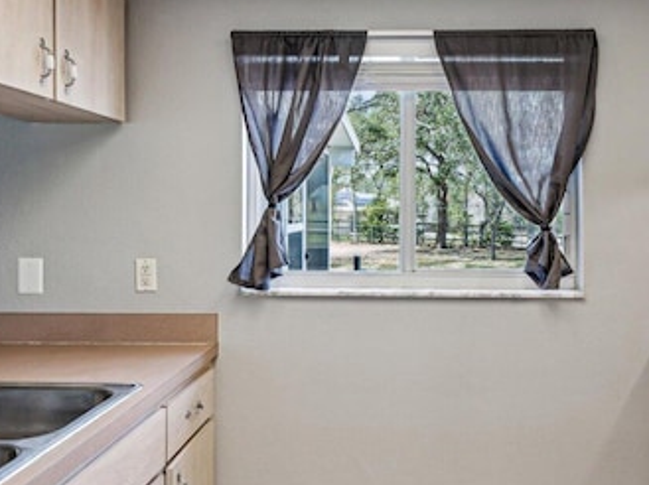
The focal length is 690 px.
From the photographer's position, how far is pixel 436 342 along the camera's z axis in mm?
2418

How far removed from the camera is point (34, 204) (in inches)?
100

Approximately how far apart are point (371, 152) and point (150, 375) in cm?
113

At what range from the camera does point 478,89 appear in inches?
93.0

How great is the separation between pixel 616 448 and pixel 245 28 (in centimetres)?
196

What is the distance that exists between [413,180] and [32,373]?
138 cm

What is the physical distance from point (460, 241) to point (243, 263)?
0.79 meters

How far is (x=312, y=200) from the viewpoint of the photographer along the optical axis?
263 centimetres

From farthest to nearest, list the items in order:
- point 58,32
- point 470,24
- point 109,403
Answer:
point 470,24 > point 58,32 > point 109,403

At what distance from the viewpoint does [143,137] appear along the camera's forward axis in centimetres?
251

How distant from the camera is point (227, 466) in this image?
249cm

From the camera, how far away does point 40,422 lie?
1.93 metres

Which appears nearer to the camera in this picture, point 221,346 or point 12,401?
point 12,401

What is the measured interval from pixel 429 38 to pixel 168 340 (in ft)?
4.57

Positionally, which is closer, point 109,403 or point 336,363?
point 109,403

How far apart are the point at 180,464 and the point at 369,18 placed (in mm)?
1571

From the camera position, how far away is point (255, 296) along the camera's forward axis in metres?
2.48

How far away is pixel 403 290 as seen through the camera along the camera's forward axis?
2450 mm

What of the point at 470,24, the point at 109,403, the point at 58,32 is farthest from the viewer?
the point at 470,24

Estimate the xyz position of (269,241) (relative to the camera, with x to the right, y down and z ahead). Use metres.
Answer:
(-0.18, 0.00, 2.41)

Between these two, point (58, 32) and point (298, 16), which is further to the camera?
point (298, 16)

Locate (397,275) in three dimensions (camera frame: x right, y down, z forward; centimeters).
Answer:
(28, 12, 257)

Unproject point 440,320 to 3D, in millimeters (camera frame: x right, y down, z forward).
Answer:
(414, 273, 2414)
